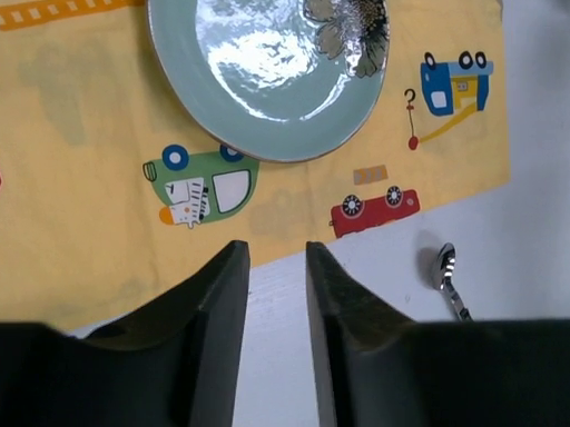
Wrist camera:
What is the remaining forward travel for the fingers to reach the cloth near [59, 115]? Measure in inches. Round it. ~5 in.
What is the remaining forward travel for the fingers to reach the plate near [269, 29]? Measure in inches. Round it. ~9 in.
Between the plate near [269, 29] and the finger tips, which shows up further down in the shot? The finger tips.
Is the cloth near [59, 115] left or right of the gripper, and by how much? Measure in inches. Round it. Left: 5 in.
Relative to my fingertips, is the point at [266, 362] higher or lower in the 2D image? Lower.
